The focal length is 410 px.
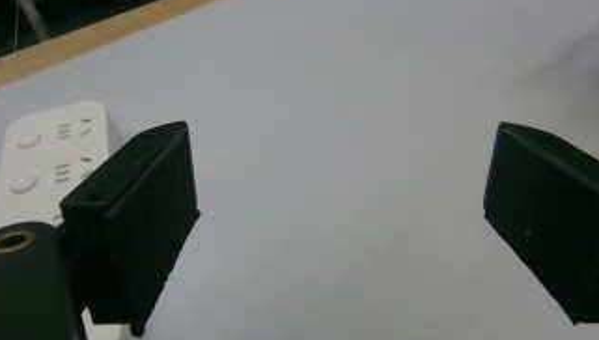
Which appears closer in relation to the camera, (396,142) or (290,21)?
(396,142)

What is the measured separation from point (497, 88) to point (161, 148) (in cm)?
33.7

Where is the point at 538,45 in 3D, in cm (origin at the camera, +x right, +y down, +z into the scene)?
(23.9, -12.4, 39.4)

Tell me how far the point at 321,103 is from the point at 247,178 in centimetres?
10.0

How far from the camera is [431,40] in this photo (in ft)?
1.34

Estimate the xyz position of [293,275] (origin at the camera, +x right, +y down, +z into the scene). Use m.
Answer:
(-0.003, 0.062, 0.238)

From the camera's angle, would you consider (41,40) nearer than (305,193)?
No

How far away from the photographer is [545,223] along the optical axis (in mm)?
84

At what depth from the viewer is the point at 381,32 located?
0.42m

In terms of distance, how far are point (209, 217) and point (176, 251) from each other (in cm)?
17.7

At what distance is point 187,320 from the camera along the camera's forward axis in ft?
0.73

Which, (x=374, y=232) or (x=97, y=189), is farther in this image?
(x=374, y=232)

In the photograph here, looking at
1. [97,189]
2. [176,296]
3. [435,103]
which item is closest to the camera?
[97,189]

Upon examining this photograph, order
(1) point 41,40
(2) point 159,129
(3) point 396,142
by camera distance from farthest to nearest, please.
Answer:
1. (1) point 41,40
2. (3) point 396,142
3. (2) point 159,129

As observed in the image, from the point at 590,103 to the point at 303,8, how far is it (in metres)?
0.31

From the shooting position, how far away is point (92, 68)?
1.312ft

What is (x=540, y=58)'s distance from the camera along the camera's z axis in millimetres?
379

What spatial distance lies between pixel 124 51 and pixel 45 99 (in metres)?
0.09

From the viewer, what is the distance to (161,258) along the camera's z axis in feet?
0.29

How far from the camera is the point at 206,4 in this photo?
1.702 feet

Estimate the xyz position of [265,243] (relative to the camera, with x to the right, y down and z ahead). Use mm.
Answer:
(-21, 46, 254)

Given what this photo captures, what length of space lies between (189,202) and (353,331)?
0.15 meters

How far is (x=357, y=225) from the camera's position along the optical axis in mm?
260
